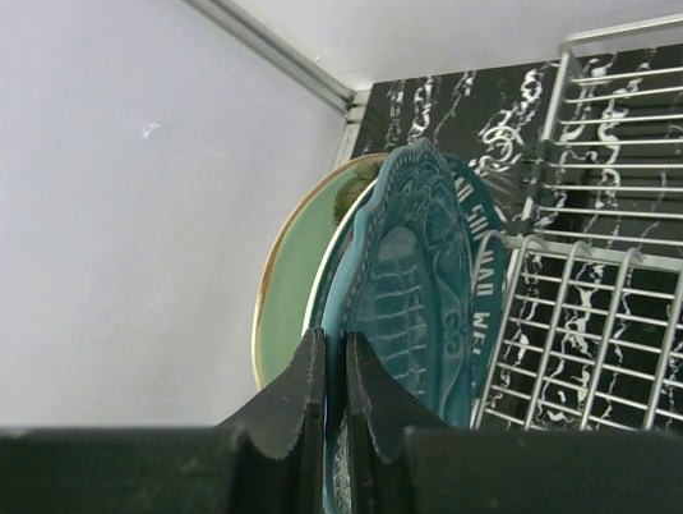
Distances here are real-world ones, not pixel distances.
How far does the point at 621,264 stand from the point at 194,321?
1.847ft

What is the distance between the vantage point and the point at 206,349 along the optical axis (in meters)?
0.762

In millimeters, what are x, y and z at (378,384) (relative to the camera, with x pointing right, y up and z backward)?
(7, -25, -99)

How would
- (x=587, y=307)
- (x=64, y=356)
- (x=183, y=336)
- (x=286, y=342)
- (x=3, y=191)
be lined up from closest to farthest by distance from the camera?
(x=286, y=342) < (x=587, y=307) < (x=3, y=191) < (x=64, y=356) < (x=183, y=336)

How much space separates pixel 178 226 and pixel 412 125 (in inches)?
14.28

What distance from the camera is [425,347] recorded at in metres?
0.191

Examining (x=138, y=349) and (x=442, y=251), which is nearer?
(x=442, y=251)

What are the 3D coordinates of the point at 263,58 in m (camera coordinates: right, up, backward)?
(-0.116, 0.294, -0.753)

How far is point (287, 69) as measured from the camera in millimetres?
776

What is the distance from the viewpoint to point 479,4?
0.543 metres

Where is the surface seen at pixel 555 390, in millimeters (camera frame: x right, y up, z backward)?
(216, -135, -496)

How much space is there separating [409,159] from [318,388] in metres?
0.093

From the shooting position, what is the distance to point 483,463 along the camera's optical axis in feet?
0.106

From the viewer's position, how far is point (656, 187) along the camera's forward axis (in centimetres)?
48.9

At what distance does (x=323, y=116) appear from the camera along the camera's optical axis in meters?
0.853

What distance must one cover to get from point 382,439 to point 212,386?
0.762 metres

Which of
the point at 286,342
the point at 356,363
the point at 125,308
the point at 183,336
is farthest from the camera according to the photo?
the point at 183,336

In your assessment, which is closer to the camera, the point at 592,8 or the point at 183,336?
the point at 592,8

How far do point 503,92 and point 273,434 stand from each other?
647 millimetres

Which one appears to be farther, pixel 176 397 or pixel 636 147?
pixel 176 397

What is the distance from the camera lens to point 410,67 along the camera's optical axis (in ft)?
2.375

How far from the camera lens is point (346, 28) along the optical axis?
669 millimetres

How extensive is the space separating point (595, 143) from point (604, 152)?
0.015 meters
